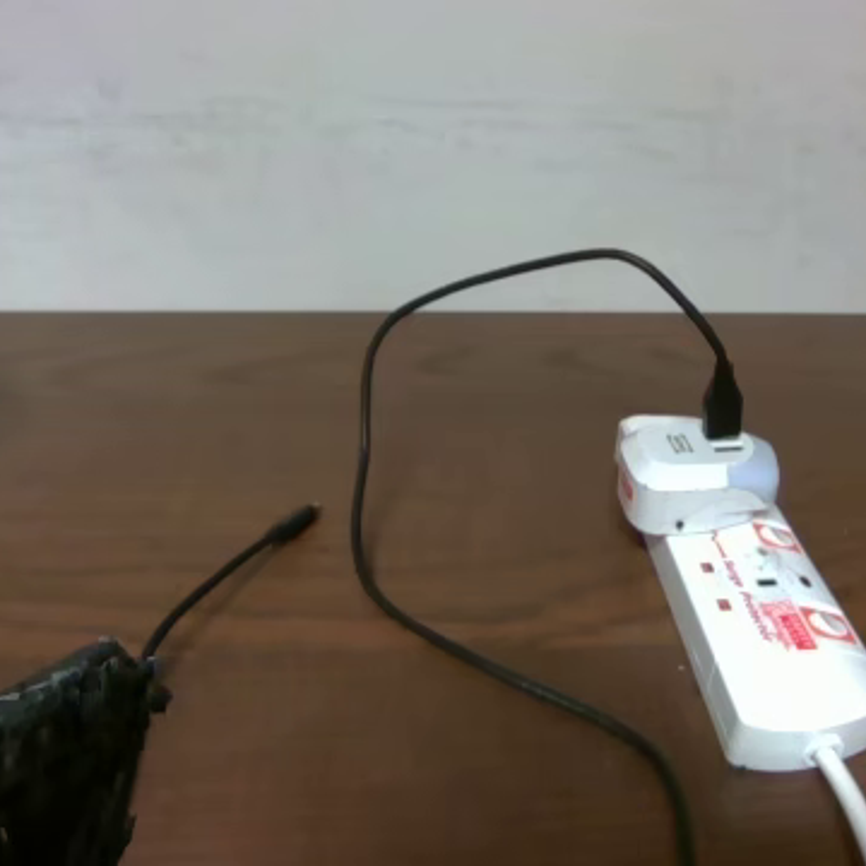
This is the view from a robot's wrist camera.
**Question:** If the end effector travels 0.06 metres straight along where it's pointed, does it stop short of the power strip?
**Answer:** yes

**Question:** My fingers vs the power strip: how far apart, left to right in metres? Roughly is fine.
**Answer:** My estimate is 0.10 metres right.

